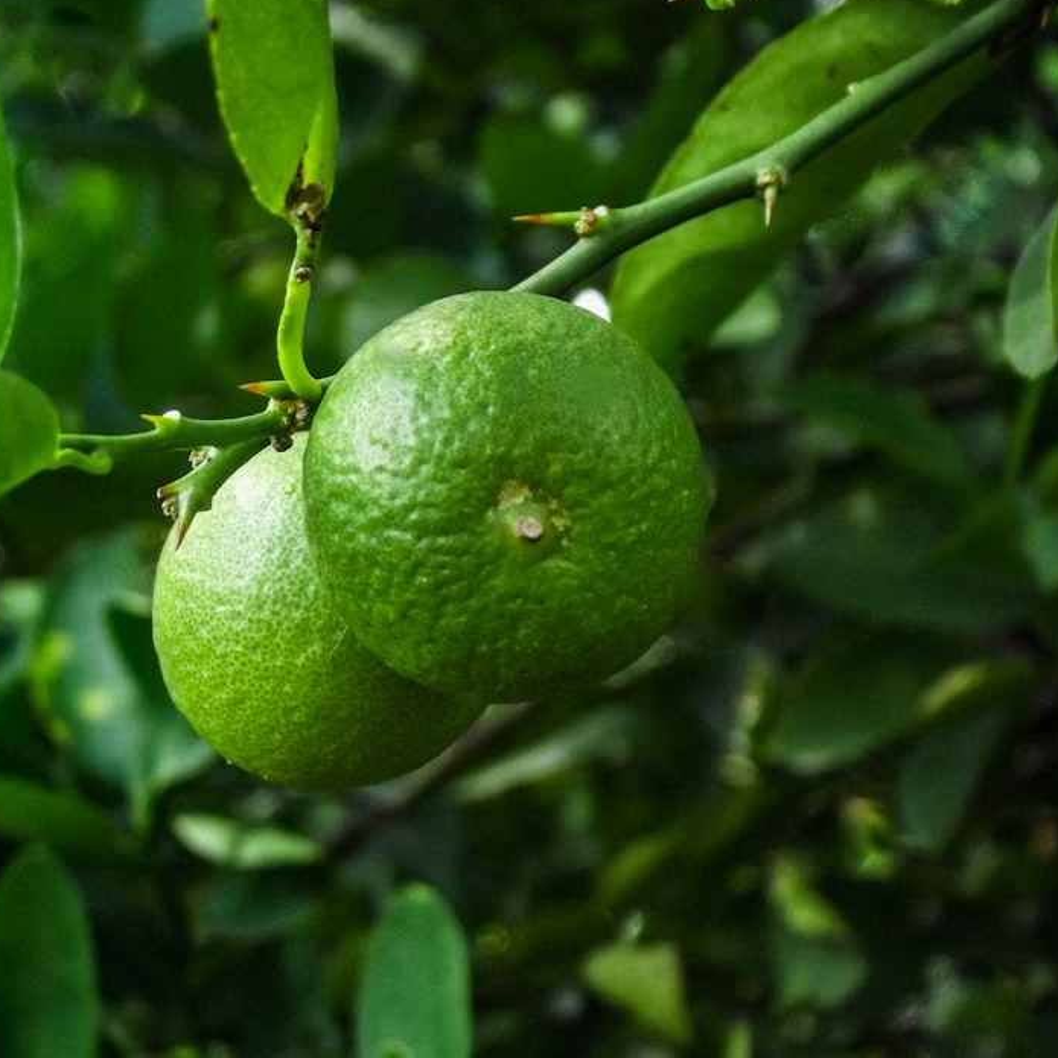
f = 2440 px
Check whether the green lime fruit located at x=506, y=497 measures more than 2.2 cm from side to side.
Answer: Yep
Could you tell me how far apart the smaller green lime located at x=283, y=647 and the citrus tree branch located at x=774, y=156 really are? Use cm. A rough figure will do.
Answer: Approx. 9 cm
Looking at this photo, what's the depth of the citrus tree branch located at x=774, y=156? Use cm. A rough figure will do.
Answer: Approx. 31 cm
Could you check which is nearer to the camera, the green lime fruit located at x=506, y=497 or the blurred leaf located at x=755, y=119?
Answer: The green lime fruit
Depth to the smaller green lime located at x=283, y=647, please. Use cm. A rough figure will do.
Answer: Approx. 30 cm
